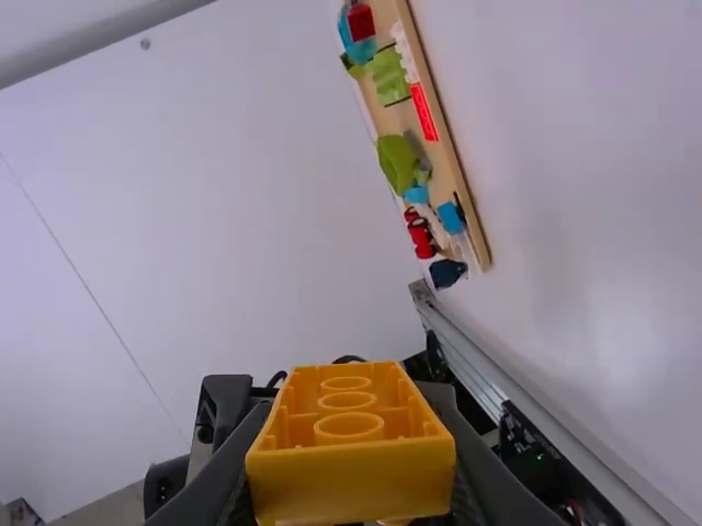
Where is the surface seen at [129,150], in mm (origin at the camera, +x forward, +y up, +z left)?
(740, 204, 385)

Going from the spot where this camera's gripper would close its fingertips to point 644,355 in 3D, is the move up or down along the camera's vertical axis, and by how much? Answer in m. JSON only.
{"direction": "down", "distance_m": 0.030}

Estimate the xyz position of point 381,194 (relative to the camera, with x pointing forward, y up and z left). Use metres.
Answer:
(0.841, 0.143, -0.056)

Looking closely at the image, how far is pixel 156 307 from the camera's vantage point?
0.81 meters

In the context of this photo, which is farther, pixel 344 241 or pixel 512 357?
pixel 344 241

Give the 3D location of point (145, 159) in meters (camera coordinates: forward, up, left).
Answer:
(0.747, 0.190, 0.362)

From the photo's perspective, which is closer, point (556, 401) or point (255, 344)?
point (556, 401)

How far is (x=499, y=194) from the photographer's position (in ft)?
1.39

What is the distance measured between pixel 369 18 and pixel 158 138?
42.4 centimetres

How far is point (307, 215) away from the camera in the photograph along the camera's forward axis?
822mm

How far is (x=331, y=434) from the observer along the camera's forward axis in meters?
0.08

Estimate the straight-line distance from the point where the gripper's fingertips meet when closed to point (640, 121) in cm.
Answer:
23.6

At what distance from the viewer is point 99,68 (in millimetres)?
701

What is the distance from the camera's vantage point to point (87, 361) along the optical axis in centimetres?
81.1

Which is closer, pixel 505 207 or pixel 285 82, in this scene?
pixel 505 207

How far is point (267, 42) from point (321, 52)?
0.10m

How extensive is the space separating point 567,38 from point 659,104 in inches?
2.82

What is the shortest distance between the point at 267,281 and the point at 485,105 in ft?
1.85

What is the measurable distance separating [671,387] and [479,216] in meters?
0.26

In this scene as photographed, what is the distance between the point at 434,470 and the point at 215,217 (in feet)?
2.55

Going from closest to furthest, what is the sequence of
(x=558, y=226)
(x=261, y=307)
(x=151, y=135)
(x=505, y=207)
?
(x=558, y=226), (x=505, y=207), (x=151, y=135), (x=261, y=307)

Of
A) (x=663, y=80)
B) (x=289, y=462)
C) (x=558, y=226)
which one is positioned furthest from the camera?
(x=558, y=226)

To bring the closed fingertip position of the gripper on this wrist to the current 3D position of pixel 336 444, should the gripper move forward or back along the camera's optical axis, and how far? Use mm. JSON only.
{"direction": "back", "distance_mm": 18}

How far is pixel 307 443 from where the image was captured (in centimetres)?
8.9

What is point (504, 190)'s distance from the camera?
414mm

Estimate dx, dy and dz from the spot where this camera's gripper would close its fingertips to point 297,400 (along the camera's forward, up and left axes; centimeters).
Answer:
(1.6, 0.1, 1.5)

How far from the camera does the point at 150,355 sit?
83.1 centimetres
